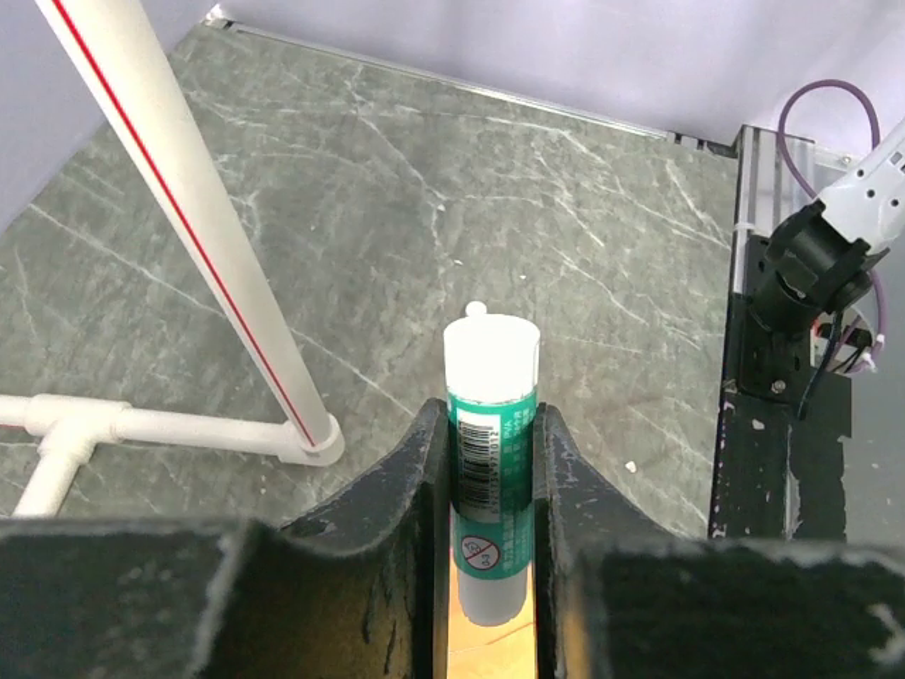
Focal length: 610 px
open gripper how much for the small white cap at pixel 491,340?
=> I'd put it at 0.019 m.
